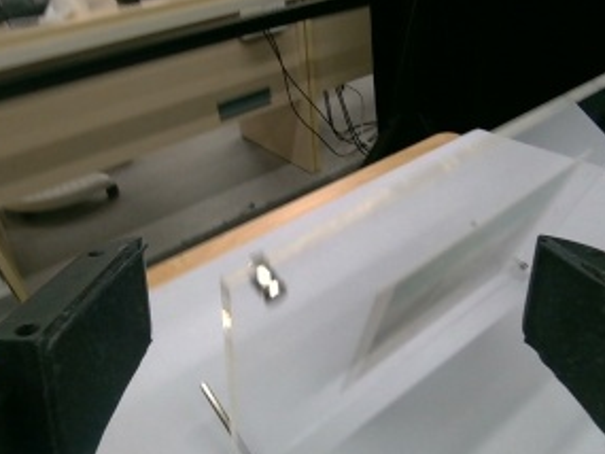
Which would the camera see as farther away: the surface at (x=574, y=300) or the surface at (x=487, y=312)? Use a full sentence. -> From the camera's viewpoint, the farther of the surface at (x=574, y=300) and the surface at (x=487, y=312) is the surface at (x=487, y=312).
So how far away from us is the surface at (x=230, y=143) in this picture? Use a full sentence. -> The distance between the lens and the surface at (x=230, y=143) is 2.20 m.
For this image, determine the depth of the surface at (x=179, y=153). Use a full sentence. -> The depth of the surface at (x=179, y=153) is 2.15 m.
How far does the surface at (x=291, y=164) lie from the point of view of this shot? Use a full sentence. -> From the lens, the surface at (x=291, y=164) is about 1.96 m away.
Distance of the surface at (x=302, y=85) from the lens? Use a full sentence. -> The depth of the surface at (x=302, y=85) is 1.69 m.
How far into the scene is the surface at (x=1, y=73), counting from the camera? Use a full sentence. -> As far as I can tell, the surface at (x=1, y=73) is 1.09 m from the camera.
